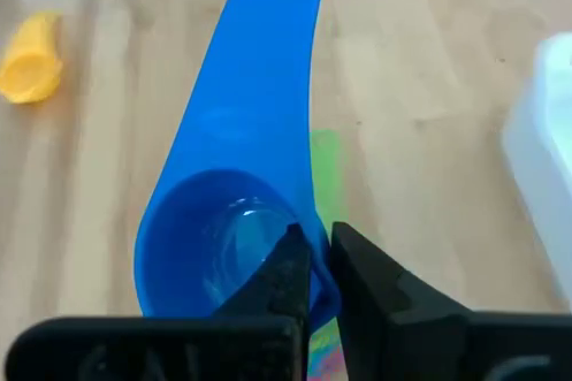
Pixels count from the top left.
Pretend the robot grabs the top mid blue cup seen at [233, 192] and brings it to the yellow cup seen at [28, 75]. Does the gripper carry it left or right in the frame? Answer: left
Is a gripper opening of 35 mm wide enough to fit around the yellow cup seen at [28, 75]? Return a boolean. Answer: false
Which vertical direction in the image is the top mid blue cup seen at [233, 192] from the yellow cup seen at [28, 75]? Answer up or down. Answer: down
